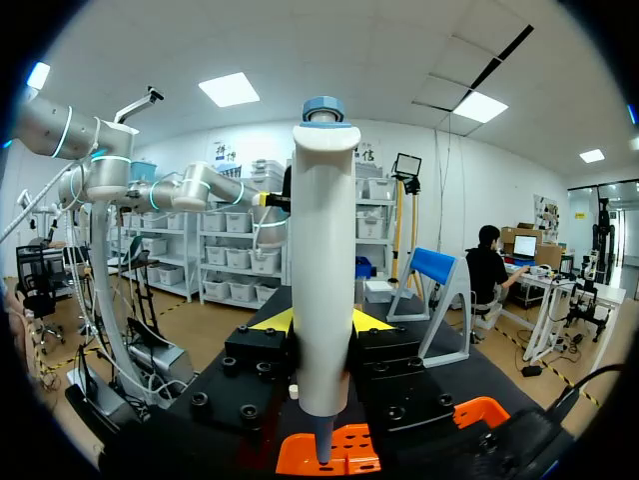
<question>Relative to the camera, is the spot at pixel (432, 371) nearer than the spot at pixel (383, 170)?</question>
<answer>Yes</answer>
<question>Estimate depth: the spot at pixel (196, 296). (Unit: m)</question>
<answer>2.55 m</answer>
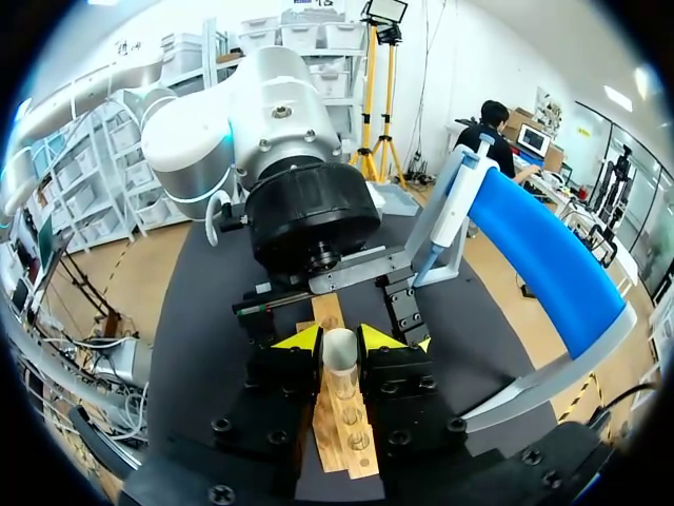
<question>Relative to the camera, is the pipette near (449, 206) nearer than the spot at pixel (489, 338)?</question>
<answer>Yes</answer>
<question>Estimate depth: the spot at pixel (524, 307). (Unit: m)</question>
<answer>1.16 m</answer>
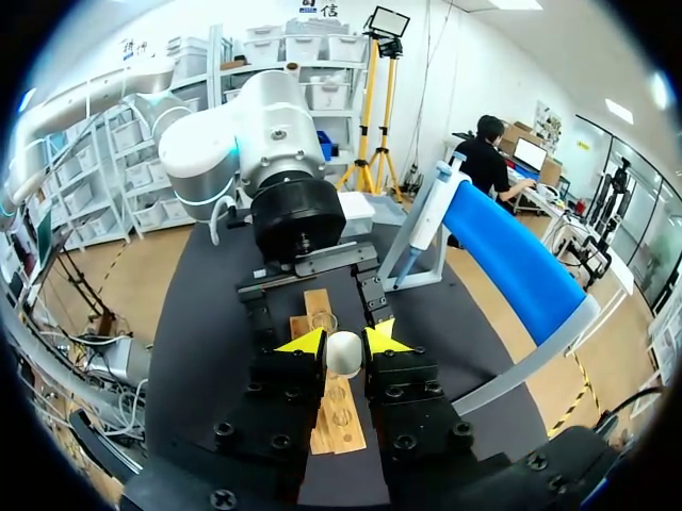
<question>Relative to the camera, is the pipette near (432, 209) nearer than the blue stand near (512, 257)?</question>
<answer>No</answer>
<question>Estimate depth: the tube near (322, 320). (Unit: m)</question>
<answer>0.30 m</answer>
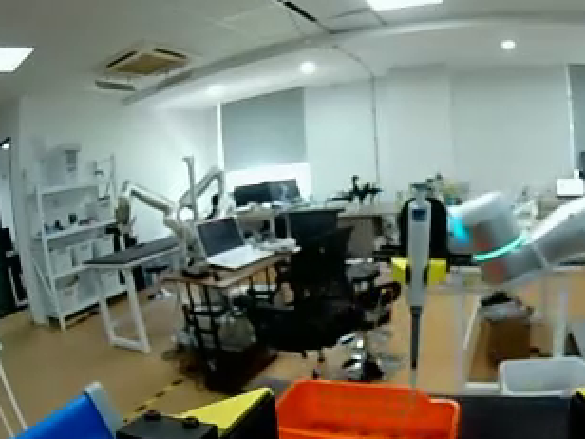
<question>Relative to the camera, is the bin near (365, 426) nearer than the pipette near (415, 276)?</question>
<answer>No</answer>
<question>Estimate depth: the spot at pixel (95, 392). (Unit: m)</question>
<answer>0.37 m</answer>
